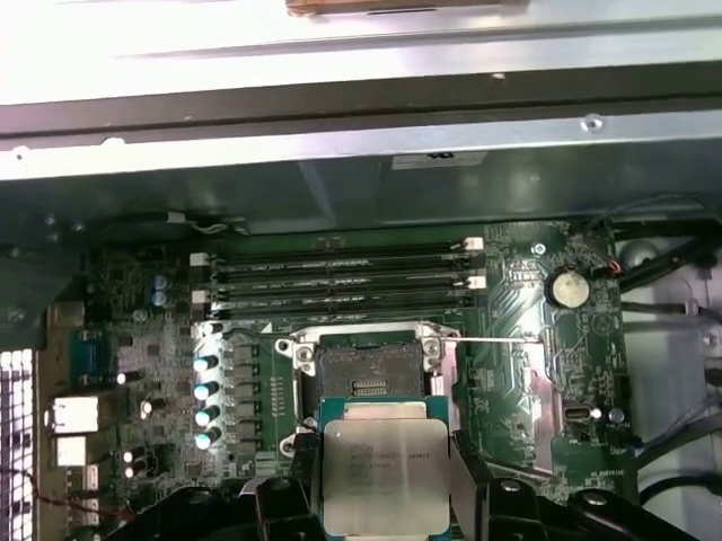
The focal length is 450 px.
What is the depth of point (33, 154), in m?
0.107
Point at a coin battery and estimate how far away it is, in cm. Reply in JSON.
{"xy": [565, 289], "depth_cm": 24.5}
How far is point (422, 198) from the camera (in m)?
0.199
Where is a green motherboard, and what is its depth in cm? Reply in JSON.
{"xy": [135, 351], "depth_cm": 25.3}
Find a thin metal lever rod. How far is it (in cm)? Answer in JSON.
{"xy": [476, 339], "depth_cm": 24.7}
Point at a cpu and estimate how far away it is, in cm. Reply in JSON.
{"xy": [384, 464], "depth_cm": 15.1}
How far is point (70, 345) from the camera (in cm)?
24.0
